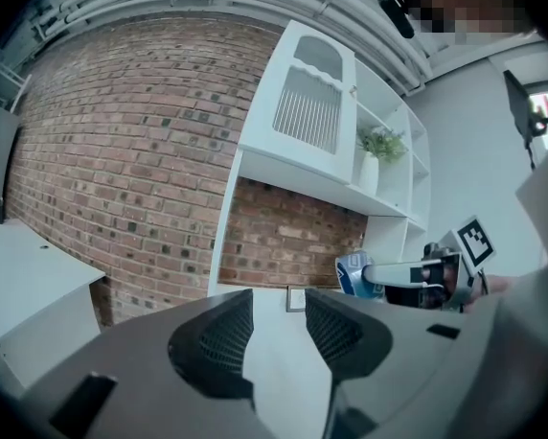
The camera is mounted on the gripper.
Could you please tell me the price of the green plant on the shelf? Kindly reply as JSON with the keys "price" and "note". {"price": null, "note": "The price can't be determined from the photo."}
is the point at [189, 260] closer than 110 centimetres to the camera Yep.
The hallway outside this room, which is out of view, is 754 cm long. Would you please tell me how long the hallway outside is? The hallway outside is 754 cm long.
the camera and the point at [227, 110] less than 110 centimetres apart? Yep.
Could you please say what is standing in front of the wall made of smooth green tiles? The wall is brick, not green tiles; a white cabinet.
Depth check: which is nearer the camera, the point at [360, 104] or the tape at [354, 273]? The tape at [354, 273].
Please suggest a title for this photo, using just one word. Gripper
